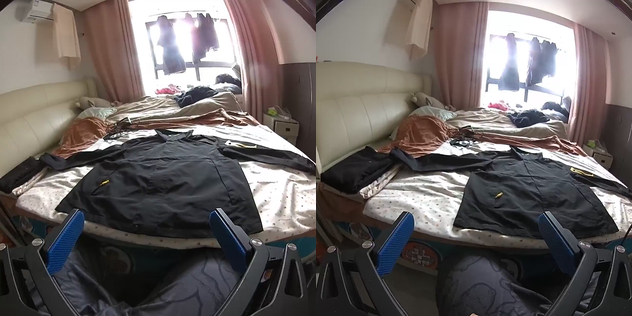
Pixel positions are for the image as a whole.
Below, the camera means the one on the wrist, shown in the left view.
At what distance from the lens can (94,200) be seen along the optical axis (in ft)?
1.335

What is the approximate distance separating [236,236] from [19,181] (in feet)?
2.628

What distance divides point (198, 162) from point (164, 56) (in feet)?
6.908

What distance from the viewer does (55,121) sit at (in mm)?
1218

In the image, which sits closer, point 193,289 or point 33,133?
point 193,289

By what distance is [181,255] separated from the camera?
0.330m

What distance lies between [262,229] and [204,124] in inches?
37.77

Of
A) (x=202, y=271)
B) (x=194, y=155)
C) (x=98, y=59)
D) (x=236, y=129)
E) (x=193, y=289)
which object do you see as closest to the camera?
(x=193, y=289)

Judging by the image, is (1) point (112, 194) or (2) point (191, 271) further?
(1) point (112, 194)

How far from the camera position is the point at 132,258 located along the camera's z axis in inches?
15.46

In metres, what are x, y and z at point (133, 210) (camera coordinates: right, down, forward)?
(-0.064, 0.136, 0.372)

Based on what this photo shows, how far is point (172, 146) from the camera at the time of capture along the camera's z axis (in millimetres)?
784

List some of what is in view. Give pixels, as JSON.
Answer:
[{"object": "nightstand", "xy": [283, 126]}]

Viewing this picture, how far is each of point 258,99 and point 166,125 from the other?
4.475 feet

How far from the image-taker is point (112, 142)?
1.015 meters

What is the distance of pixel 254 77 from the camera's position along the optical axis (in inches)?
55.09

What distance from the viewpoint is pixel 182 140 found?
0.830 meters

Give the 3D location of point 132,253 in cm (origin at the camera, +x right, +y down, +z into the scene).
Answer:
(-7.7, 29.8, 39.5)
